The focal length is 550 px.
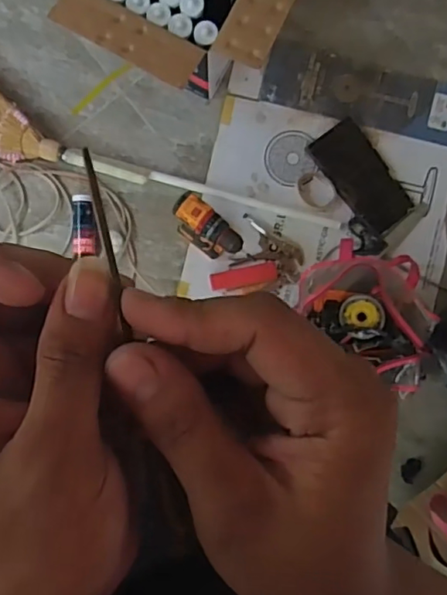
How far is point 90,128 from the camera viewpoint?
128.4 centimetres

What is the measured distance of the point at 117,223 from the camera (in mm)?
1291

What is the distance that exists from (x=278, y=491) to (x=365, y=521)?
2.9cm

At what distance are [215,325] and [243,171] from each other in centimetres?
118.0

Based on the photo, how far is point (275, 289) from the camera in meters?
1.28

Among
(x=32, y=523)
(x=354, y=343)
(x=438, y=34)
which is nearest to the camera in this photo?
(x=32, y=523)

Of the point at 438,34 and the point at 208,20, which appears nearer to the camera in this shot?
the point at 208,20

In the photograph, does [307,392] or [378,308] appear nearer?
[307,392]

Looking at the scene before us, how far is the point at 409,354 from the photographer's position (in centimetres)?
116.7

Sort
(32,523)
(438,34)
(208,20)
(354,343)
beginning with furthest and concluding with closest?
(438,34) → (354,343) → (208,20) → (32,523)

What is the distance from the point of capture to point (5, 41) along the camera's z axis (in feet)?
4.25

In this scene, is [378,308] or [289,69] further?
[289,69]

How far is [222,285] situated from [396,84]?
0.63 m

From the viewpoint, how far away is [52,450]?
154 mm

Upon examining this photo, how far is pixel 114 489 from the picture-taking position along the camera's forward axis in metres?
0.17

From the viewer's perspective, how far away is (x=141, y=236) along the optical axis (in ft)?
4.25

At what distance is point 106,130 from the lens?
1.29 metres

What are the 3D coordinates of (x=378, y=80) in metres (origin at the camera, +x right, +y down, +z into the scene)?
(0.367, -0.513, 1.321)

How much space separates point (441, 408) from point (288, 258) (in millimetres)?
501

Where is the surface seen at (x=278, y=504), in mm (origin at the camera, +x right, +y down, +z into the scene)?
(17, 63, 167)

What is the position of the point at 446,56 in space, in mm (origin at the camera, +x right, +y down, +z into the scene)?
(530, -574, 1329)

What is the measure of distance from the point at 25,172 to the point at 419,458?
1.13 metres

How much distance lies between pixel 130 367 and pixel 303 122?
48.98 inches
